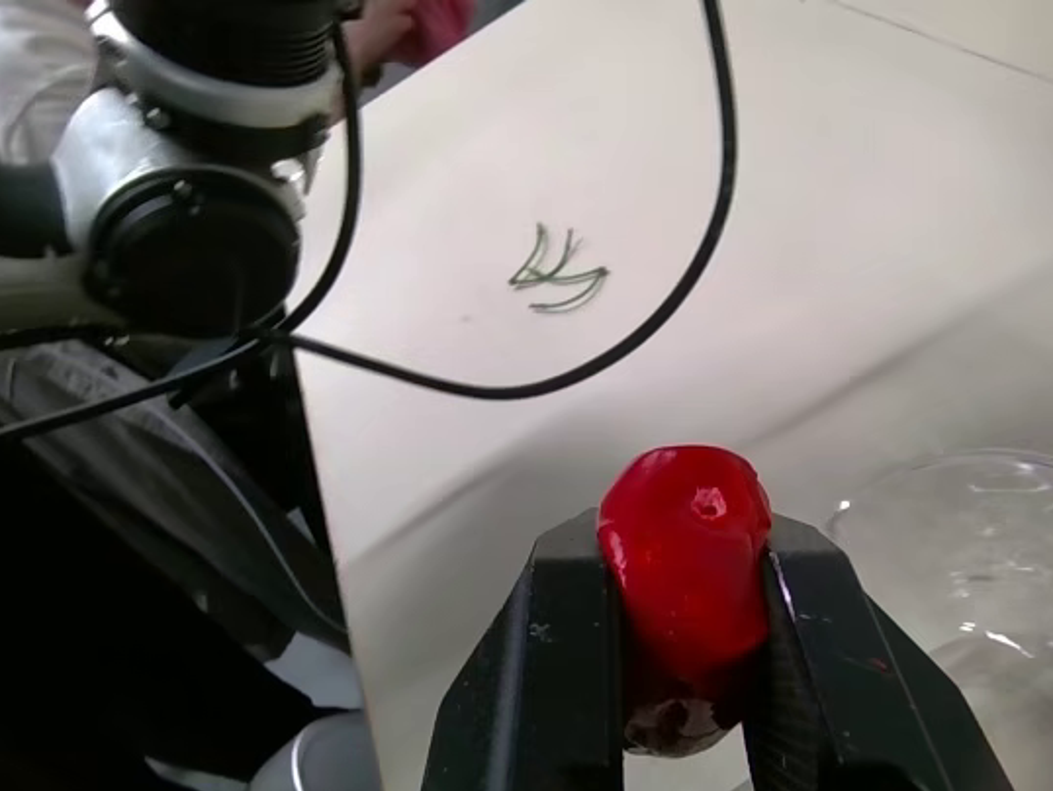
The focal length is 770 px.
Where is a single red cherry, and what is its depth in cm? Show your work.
Position in the image: (686, 551)
Edges: (683, 445), (683, 754)
Span in the image = 754 - 445 = 309 px
Actual span: about 3.2 cm
Distance from the camera = focal length * actual span / span in the image = 770 * 3.2 / 309 = 8.0 cm
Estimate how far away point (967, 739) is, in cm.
6.0
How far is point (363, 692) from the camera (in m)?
0.302
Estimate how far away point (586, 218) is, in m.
0.422
